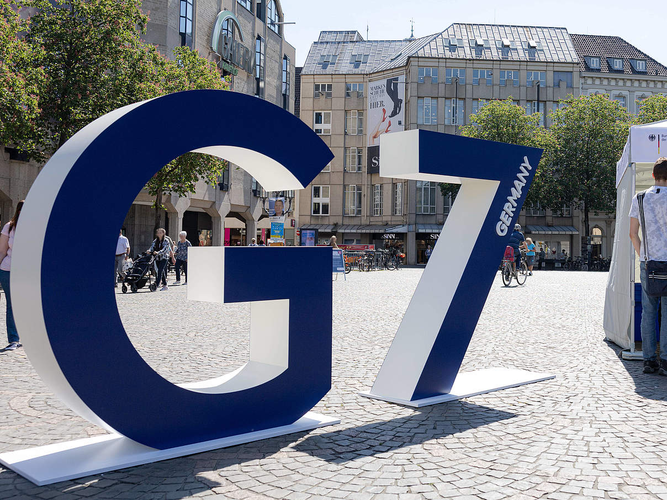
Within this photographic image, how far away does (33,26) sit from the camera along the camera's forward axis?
879 inches

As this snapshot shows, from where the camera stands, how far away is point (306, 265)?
15.4ft

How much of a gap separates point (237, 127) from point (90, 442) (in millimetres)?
2190

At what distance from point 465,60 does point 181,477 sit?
193 feet

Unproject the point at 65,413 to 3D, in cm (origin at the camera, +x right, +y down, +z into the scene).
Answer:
(-201, 123, 499)

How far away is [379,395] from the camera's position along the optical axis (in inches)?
216

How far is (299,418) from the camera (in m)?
4.71

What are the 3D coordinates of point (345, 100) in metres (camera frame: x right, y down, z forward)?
(1.15, -13.87, 61.41)

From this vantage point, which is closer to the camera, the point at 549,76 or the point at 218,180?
the point at 218,180

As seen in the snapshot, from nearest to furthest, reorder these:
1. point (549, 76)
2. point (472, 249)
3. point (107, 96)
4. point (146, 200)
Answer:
point (472, 249) < point (107, 96) < point (146, 200) < point (549, 76)

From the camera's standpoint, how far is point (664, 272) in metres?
6.17

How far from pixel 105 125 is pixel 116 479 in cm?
194

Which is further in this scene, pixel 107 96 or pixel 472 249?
pixel 107 96

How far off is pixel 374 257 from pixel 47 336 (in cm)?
3389

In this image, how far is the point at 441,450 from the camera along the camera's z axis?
406 cm

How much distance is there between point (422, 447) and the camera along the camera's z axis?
4.11 metres

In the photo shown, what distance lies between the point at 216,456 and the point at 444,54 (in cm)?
5838

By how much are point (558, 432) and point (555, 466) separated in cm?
74

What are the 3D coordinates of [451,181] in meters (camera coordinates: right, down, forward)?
(1.00, -0.58, 5.60)

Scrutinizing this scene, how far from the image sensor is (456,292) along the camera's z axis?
5445 millimetres

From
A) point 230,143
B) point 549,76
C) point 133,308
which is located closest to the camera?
point 230,143

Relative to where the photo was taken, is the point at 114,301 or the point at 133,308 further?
the point at 133,308

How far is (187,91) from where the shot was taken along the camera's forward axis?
13.7 ft
